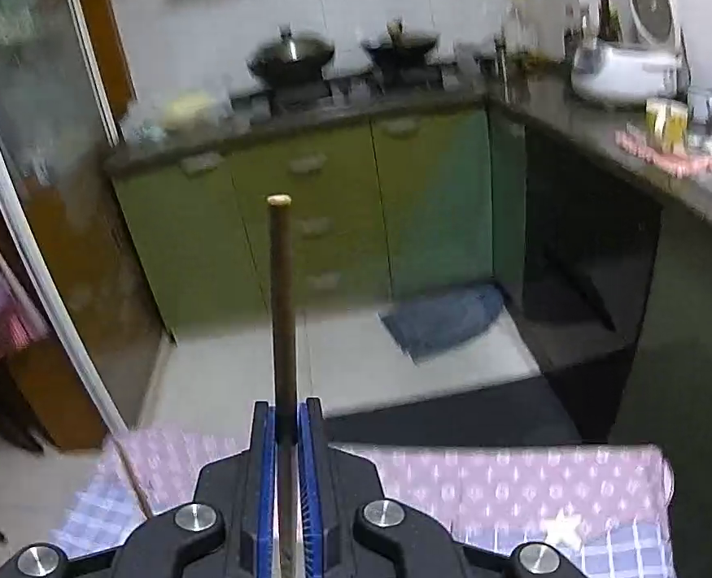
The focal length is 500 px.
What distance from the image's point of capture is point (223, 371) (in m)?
1.761

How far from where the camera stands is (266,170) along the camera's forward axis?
5.176 ft

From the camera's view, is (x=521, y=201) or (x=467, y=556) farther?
(x=521, y=201)

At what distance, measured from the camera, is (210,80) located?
1753 millimetres

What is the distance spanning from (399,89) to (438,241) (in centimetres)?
55.8

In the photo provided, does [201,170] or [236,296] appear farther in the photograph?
[236,296]

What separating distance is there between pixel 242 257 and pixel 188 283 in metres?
0.233

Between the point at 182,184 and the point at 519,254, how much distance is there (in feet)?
3.723

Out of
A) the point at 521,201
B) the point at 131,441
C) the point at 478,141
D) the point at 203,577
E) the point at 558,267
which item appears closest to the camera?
the point at 203,577

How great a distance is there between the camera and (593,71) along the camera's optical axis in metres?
1.188

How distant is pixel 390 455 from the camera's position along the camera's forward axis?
48.9 cm

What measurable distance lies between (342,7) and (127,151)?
1037 millimetres

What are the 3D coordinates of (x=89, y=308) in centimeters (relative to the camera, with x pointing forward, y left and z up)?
(129.7, 76.3, -5.5)

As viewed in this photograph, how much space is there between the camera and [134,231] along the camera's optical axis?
5.310 ft

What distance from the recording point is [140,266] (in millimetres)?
1738

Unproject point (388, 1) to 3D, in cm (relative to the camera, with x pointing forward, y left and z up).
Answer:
(182.9, -17.3, 118.2)

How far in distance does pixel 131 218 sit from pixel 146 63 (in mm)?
738

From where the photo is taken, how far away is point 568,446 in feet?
4.260

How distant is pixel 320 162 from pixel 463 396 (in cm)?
87.0

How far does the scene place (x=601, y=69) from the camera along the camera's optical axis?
3.794 feet

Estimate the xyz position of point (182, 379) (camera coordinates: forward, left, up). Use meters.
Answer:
(1.747, 0.632, -0.334)

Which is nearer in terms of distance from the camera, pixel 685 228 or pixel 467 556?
pixel 467 556

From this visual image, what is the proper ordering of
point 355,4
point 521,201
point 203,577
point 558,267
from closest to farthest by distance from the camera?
1. point 203,577
2. point 558,267
3. point 521,201
4. point 355,4
